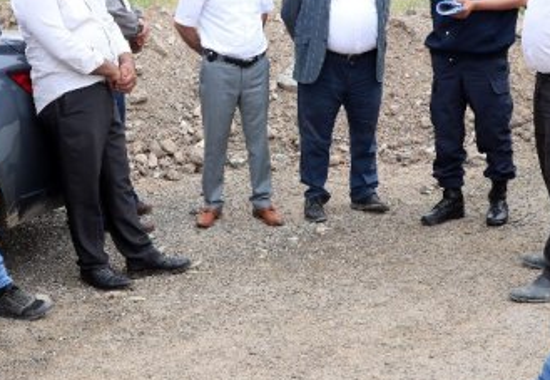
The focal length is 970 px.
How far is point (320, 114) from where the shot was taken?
6381 mm

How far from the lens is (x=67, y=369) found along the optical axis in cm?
416

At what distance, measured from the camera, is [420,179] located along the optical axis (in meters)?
7.29

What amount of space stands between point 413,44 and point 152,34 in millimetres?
2611

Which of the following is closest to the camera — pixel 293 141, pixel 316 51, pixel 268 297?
pixel 268 297

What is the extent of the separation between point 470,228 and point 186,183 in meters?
2.25

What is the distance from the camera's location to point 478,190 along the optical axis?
6970 mm

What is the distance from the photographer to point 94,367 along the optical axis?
4175mm

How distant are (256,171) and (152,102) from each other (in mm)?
2210

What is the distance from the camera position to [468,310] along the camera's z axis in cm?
475

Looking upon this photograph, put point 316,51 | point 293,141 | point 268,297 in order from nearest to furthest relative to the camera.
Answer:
point 268,297 → point 316,51 → point 293,141

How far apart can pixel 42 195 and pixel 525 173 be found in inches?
149

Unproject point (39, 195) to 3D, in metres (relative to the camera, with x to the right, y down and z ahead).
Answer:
(-1.27, 0.03, 5.19)

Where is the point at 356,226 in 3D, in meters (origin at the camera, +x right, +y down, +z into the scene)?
(0.52, 0.23, 6.20)

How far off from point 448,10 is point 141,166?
280 cm

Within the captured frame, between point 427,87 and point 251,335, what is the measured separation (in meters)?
4.95

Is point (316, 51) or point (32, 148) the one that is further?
point (316, 51)

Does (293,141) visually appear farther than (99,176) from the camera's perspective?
Yes

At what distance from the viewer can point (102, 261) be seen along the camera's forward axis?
5193 millimetres

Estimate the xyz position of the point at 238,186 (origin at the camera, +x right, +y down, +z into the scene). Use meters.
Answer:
(-0.27, -0.03, 7.11)

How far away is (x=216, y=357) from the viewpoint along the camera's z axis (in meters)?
4.24

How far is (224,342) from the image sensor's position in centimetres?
441

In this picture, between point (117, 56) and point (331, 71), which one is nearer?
point (117, 56)
